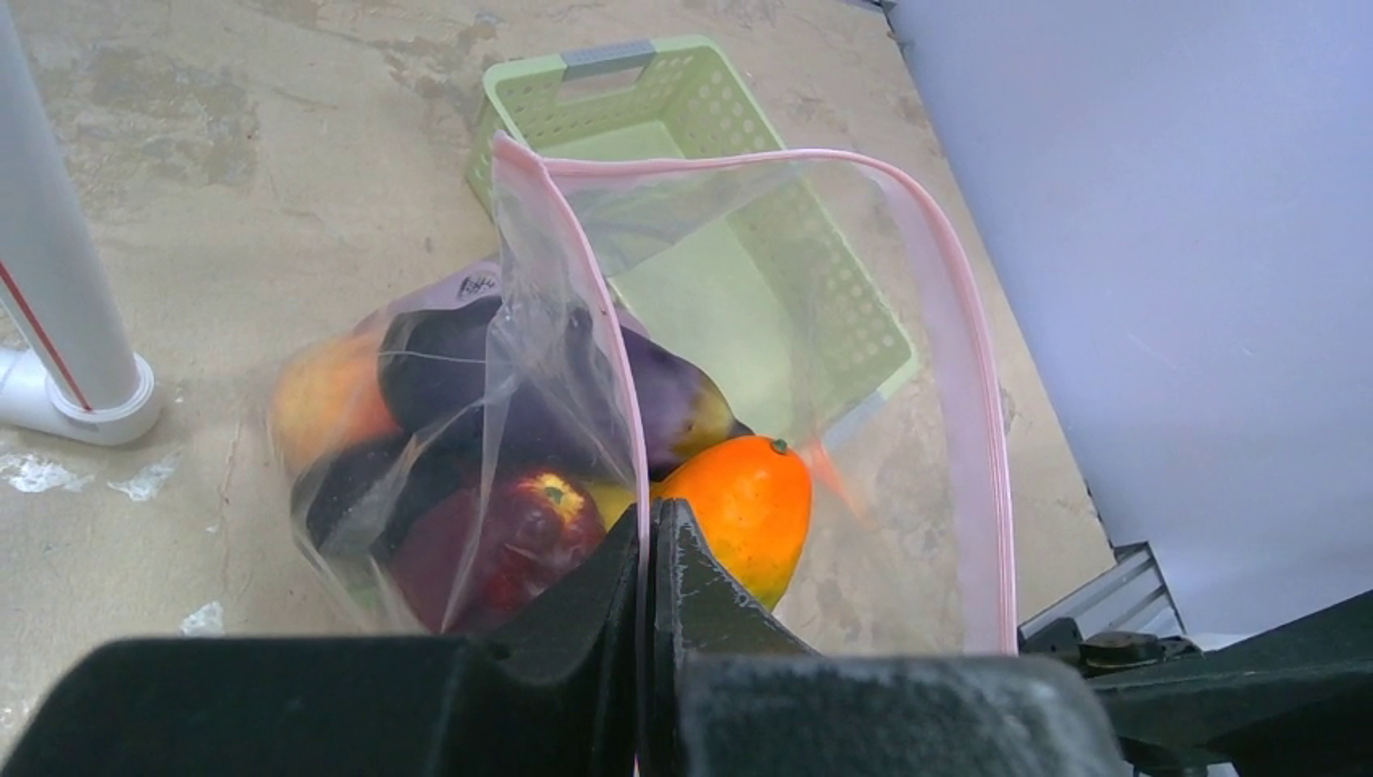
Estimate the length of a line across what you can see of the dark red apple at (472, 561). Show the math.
Actual size ≈ 6.8 cm
Opposite edges: (411, 609), (574, 483)
Size in pixels = √((574 - 411)² + (609 - 483)²) = 206 px
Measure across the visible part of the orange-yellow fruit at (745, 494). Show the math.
Actual size ≈ 4.8 cm
Opposite edges: (704, 452), (800, 551)
Size in pixels = √((800 - 704)² + (551 - 452)²) = 138 px
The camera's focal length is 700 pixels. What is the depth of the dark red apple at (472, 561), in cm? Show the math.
Distance from the camera = focal length × actual size / size in pixels = 700 × 6.8 / 206 = 23.1 cm
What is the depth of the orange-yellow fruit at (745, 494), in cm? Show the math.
Distance from the camera = focal length × actual size / size in pixels = 700 × 4.8 / 138 = 24.3 cm
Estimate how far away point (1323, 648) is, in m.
0.187
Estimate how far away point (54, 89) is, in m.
0.346
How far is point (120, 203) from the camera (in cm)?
34.4
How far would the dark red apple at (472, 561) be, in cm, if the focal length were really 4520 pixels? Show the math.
Distance from the camera = focal length × actual size / size in pixels = 4520 × 6.8 / 206 = 149.2 cm
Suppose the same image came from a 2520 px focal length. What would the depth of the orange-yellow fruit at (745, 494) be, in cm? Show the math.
Distance from the camera = focal length × actual size / size in pixels = 2520 × 4.8 / 138 = 87.7 cm
